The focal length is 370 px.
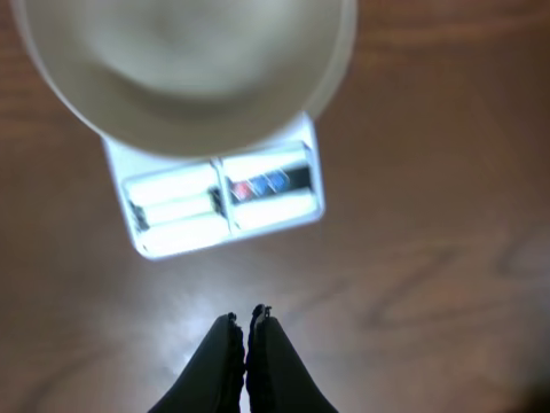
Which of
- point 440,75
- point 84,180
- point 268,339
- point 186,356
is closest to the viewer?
point 268,339

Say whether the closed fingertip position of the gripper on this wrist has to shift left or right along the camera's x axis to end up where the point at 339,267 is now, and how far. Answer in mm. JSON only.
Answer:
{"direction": "right", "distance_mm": 64}

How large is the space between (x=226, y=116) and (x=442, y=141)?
205 mm

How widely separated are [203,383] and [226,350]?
0.043 ft

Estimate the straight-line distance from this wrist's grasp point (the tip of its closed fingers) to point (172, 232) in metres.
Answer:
0.199

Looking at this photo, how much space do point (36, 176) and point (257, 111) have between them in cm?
17.5

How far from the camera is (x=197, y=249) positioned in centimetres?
30.2

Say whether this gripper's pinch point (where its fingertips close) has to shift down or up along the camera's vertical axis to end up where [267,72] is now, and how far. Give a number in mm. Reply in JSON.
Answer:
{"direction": "up", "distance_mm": 123}

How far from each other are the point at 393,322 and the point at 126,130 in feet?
0.944

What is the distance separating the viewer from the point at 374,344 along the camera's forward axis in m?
0.352

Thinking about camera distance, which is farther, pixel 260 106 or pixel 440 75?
pixel 440 75

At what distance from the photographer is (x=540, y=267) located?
0.385m

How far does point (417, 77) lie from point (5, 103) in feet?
1.079

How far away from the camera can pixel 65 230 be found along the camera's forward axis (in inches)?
10.86

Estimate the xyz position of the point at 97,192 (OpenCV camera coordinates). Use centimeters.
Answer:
(-13.7, -1.1, 27.8)

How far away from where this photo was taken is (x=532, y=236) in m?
0.378

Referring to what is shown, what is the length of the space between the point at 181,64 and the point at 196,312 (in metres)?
0.195

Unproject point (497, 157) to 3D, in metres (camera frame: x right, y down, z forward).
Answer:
(0.205, -0.045, 0.357)

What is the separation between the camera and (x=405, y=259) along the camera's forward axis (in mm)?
348

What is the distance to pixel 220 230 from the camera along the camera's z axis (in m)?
0.290

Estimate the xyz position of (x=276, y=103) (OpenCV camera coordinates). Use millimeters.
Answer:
(1, -61, 223)

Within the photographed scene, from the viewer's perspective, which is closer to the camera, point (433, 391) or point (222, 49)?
point (222, 49)

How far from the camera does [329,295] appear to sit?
1.100ft

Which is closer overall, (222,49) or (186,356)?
(222,49)

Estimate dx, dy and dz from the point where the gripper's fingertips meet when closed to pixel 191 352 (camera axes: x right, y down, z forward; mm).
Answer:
(-64, 91, 217)

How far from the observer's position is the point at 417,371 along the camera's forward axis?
0.367 meters

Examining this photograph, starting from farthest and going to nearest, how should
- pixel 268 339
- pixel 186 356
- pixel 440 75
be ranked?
pixel 440 75 > pixel 186 356 > pixel 268 339
